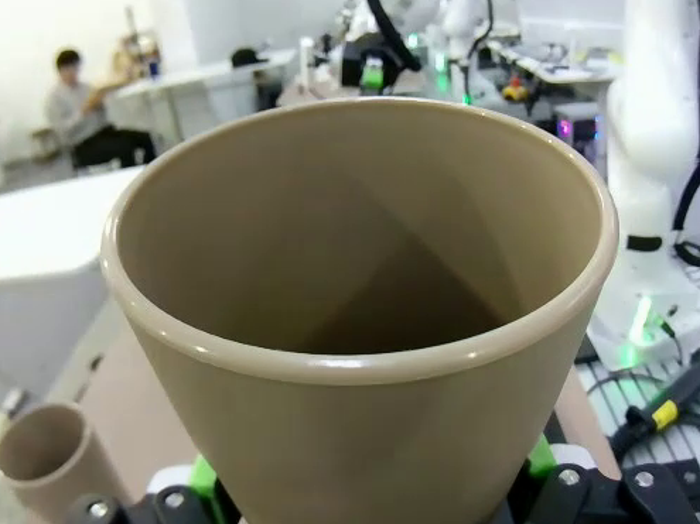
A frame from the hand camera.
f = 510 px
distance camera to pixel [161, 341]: 2.4 inches
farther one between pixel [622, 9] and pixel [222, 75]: pixel [222, 75]
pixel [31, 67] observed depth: 161.0 inches
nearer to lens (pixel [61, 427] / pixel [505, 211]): pixel [505, 211]
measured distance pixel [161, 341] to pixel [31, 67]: 212.7 inches
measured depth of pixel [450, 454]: 2.7 inches
